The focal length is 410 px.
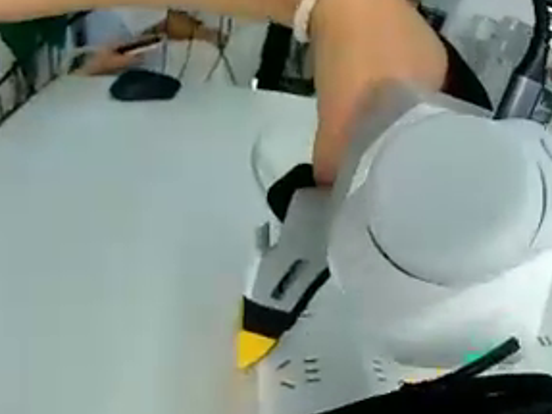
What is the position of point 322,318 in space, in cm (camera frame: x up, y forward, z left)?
(-6.9, 24.4, -2.8)

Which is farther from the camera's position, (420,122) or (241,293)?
(241,293)

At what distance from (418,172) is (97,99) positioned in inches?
22.14

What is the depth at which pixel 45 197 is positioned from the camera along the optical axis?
344 mm

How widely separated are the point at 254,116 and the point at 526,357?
1.462 ft

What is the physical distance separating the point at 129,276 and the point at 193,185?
13.2 centimetres

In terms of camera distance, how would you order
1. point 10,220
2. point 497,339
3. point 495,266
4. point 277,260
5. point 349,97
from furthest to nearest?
point 10,220 > point 277,260 > point 349,97 > point 497,339 > point 495,266

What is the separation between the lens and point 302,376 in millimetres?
211

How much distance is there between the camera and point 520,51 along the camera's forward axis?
9.992 feet

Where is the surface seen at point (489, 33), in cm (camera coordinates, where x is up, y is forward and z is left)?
(196.8, 366.7, -212.7)

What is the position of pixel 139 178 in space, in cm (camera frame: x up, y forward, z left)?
(3.2, 39.0, 13.6)

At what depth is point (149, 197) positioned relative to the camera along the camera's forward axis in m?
0.367

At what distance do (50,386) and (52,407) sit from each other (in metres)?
0.014

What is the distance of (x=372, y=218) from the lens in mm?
85

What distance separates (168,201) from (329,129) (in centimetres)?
25.4

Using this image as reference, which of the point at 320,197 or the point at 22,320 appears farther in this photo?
the point at 22,320

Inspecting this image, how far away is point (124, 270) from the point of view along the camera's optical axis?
29.0cm

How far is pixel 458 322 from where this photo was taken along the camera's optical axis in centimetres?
9.5

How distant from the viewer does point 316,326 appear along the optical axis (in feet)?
0.783

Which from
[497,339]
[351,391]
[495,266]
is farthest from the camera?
[351,391]

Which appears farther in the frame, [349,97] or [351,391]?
[351,391]

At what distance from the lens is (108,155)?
418 mm

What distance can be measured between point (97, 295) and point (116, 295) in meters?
0.015
